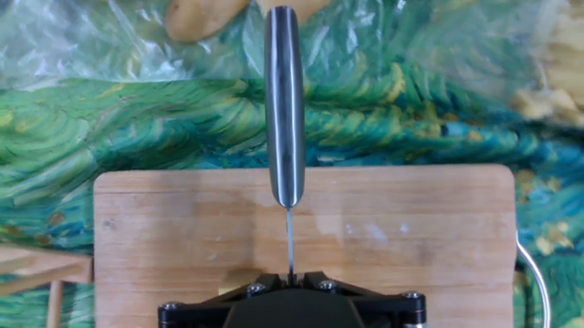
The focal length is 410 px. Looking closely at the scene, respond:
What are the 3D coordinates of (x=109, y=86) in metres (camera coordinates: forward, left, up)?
(0.329, 0.174, 0.064)

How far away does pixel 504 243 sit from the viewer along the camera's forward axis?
0.960 ft

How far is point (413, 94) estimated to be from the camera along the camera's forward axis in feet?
1.038

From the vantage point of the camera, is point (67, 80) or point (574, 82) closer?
point (574, 82)

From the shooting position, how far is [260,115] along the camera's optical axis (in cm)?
29.9

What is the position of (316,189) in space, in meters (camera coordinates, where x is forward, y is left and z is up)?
(0.302, -0.009, -0.024)

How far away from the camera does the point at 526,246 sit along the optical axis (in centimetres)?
30.4

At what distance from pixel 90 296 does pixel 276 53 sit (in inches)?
11.71

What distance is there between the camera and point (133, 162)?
0.315 m

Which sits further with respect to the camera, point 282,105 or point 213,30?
point 213,30

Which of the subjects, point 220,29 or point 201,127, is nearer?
point 201,127

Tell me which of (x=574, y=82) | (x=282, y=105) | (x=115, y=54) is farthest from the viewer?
(x=115, y=54)

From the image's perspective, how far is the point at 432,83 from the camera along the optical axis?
1.044ft

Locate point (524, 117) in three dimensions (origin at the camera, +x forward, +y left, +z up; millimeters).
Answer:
(307, -177, 33)

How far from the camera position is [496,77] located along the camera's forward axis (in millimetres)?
306

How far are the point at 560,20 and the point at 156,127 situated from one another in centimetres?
32.3

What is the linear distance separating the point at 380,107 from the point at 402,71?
4.0 centimetres

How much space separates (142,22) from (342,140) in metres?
0.205

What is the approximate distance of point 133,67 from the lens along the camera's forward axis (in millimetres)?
328

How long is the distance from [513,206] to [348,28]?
0.645ft

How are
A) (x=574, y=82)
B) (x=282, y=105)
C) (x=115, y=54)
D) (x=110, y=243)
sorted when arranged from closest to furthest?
(x=282, y=105) → (x=574, y=82) → (x=110, y=243) → (x=115, y=54)

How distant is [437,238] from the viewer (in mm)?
295

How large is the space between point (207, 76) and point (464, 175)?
228mm
